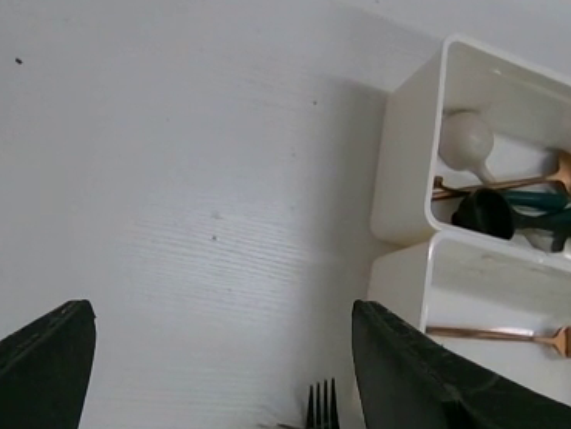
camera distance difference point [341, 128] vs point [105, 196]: 8.4 centimetres
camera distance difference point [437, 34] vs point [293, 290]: 9.6 centimetres
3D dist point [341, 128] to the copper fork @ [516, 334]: 22.6 centimetres
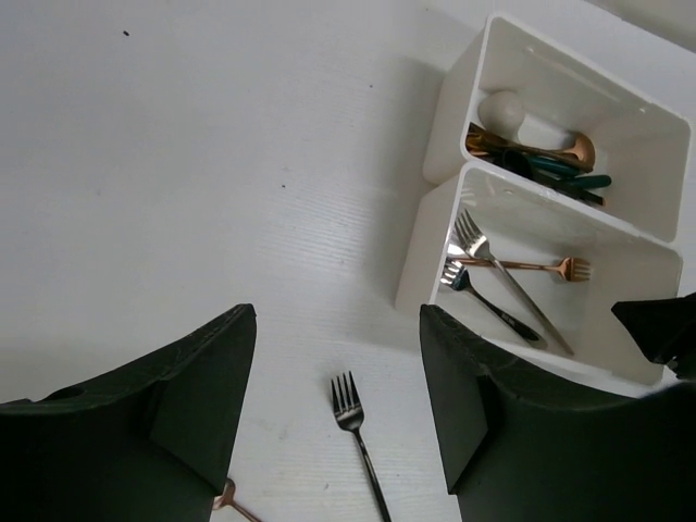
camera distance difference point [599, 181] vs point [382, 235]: 6.8 centimetres
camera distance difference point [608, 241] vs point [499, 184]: 8.0 centimetres
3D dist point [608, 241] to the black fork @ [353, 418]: 31.0 centimetres
